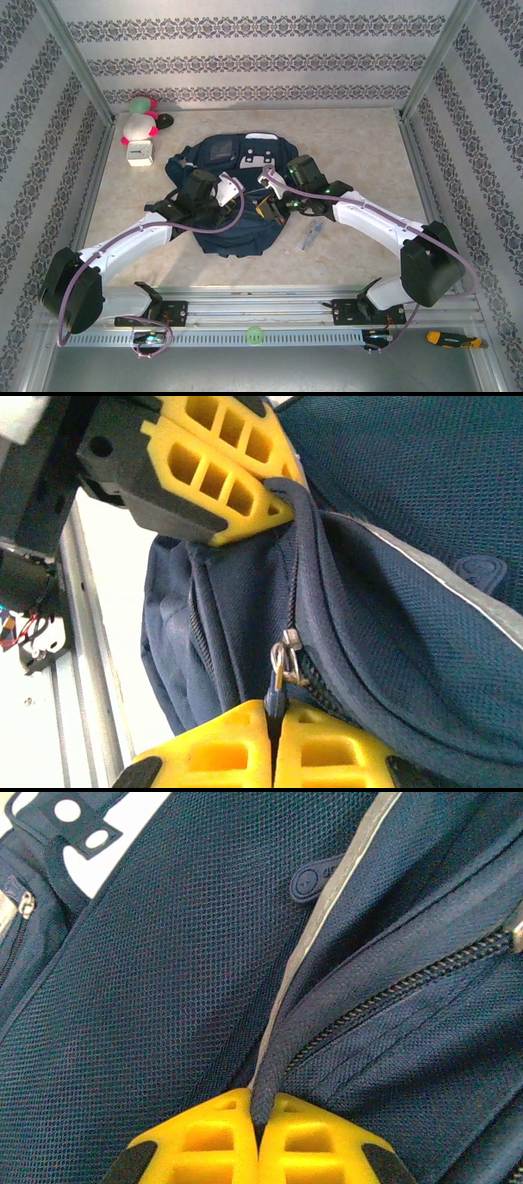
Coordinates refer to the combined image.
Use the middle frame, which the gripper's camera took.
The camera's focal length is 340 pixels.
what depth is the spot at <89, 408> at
9.8 cm
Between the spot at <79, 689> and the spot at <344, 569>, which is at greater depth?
the spot at <79, 689>
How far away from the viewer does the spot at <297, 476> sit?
13.1 cm
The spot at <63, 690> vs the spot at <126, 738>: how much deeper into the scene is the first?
5.3 cm
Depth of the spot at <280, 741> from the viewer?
6.9 cm
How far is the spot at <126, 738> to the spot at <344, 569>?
25.9 cm
